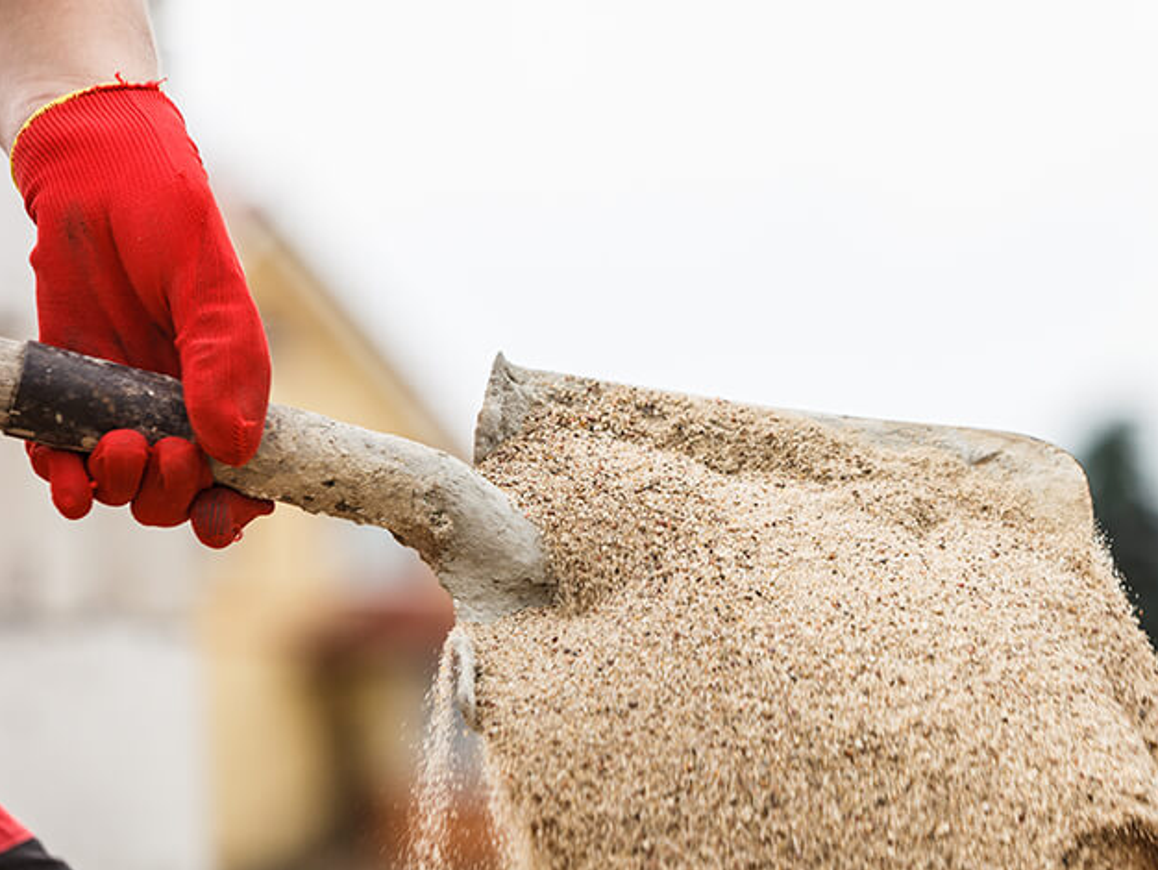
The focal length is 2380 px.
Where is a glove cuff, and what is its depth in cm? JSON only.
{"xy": [86, 126], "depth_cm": 98.6}
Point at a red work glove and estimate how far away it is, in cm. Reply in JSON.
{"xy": [143, 302], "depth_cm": 99.4}
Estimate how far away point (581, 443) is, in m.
1.093
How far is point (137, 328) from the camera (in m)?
1.010
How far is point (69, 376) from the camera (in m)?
0.943
